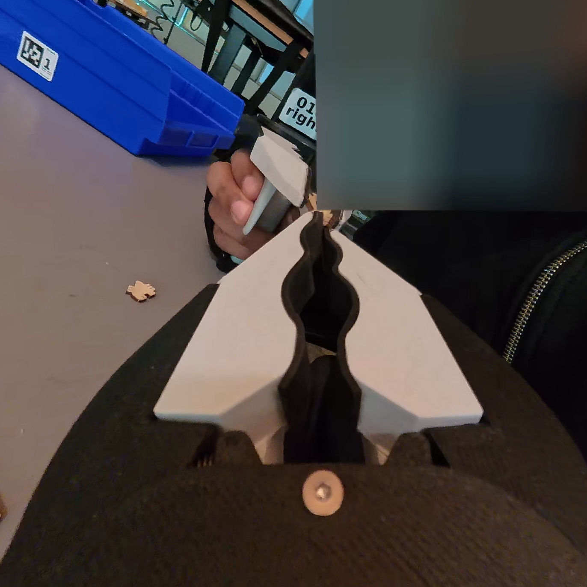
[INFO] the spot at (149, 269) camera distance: 24.5 centimeters
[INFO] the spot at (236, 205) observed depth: 20.1 centimeters
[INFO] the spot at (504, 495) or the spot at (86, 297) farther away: the spot at (86, 297)
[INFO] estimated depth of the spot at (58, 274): 20.0 centimeters
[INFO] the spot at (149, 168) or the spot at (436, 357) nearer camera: the spot at (436, 357)
